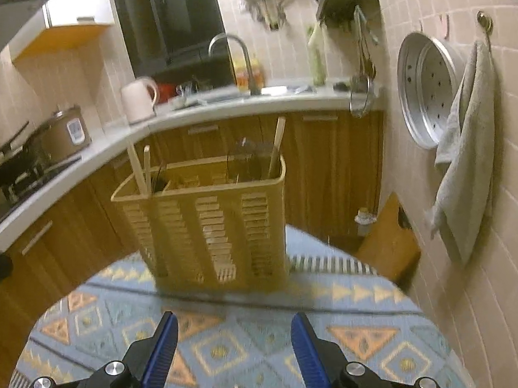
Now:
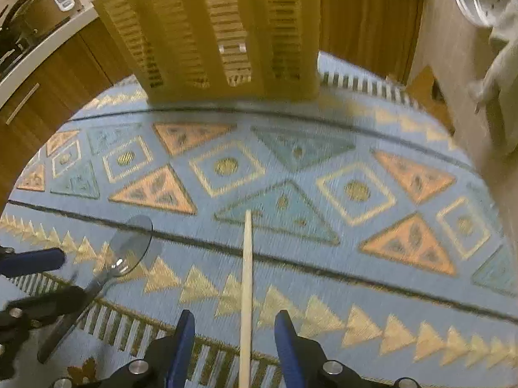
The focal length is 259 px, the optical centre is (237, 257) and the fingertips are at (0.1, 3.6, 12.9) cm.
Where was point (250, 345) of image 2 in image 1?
out of view
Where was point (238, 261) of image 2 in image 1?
out of view
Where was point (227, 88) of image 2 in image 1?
[217, 284]
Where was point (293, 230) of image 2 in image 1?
out of view
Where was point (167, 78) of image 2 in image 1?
[171, 272]
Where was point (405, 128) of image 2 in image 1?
[356, 296]
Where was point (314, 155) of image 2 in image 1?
[283, 339]
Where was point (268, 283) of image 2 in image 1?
out of view
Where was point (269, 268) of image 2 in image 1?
out of view
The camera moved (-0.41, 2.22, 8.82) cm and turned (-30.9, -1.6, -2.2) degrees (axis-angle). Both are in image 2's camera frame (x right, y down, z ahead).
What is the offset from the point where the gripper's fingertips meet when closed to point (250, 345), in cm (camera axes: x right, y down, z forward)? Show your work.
Match in image 1: out of view, so can't triangulate
Depth ≈ 15.4 cm
Right of the camera ≈ 0.8 cm
Down from the camera ≈ 5.5 cm
Offset = (right, down, depth) - fingertips = (0.8, 5.5, 15.4) - (0.1, 3.6, 12.9) = (0.7, 1.9, 2.5) cm
Between the fingers? no
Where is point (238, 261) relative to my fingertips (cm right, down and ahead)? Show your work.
Match in image 1: out of view, so can't triangulate
Depth ≈ 17.3 cm
Right of the camera = (x - centre x) × depth / focal length = (238 - 237) × 17.3 / 259 = 0.1 cm
Down from the camera = (y - centre y) × depth / focal length = (261 - 257) × 17.3 / 259 = 0.3 cm
Offset = (right, down, depth) - fingertips = (0.1, 0.3, 17.3) - (0.1, 3.6, 12.9) = (0.0, -3.3, 4.4) cm
Between the fingers? no
